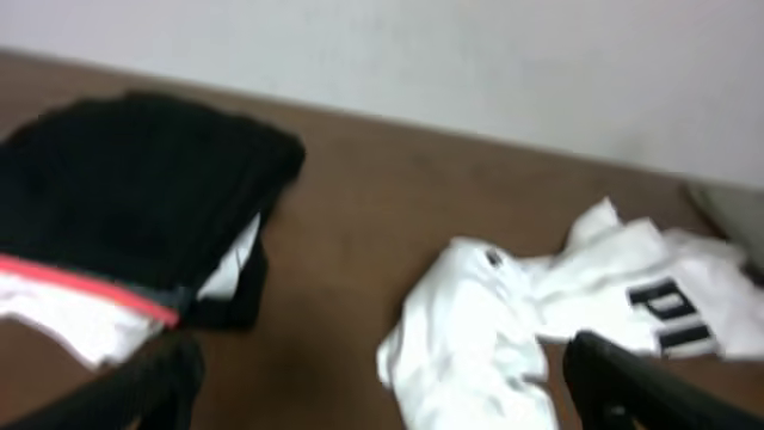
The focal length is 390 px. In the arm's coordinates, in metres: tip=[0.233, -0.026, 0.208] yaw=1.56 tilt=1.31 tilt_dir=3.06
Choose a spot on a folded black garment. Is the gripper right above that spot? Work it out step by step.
Folded black garment: at (133, 192)
Going straight down, the gripper lands: below the image
Error right in the image ≈ -0.158 m
Error up in the image ≈ 0.176 m
Image right, in the arm's axes = (cos(yaw), sin(yaw)) = (cos(1.56), sin(1.56)) = (0.011, 1.000)
Image up, in the arm's axes = (-sin(yaw), cos(yaw)) = (-1.000, 0.011)
Move = error right · image right + error up · image up = -0.158 · (0.011, 1.000) + 0.176 · (-1.000, 0.011) = (-0.178, -0.156) m
Target = tip + move = (0.233, -0.026) + (-0.178, -0.156) = (0.055, -0.182) m
Length of the move = √((-0.178)² + (-0.156)²) = 0.237 m
Lined up (within 0.02 m)? 0.237 ≥ 0.02, so no
